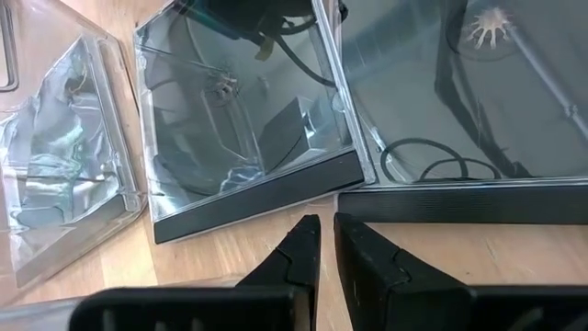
range to the case @ (254,147) from gripper tips (meters): 0.063
